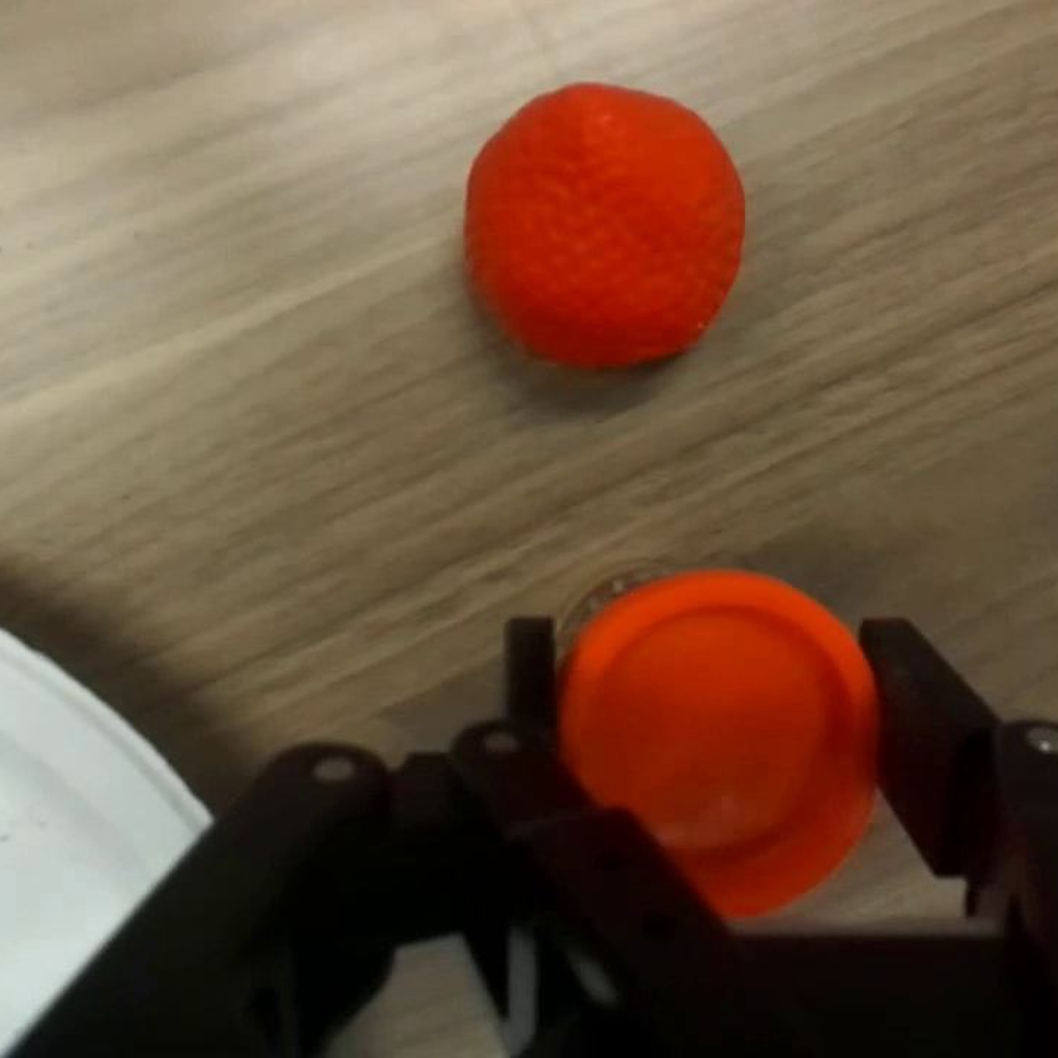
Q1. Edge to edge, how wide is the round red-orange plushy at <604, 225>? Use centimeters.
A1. 4

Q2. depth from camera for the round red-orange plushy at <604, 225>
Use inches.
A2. 6

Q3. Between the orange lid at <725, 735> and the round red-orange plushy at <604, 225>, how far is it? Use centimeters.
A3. 8

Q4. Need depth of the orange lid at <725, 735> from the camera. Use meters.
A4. 0.16

